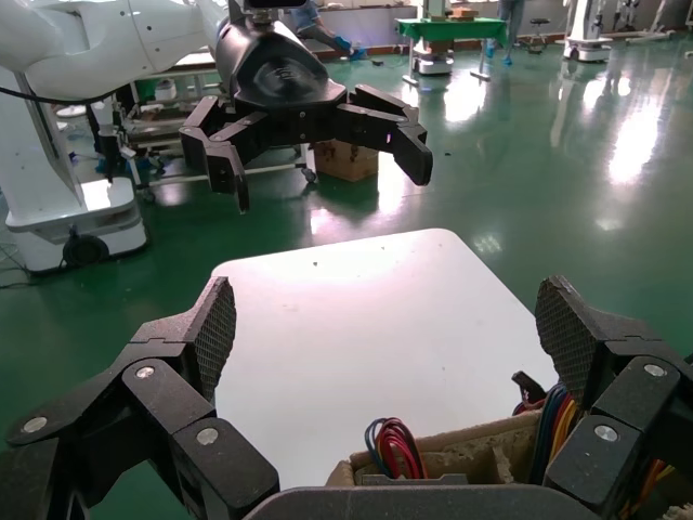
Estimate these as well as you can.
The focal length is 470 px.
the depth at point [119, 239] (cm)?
225.4 cm
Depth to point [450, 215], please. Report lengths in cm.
250.7 cm
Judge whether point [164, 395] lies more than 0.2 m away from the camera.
No
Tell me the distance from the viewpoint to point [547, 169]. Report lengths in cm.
296.3 cm
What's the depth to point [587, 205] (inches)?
101.0 in
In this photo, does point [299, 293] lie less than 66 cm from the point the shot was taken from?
No
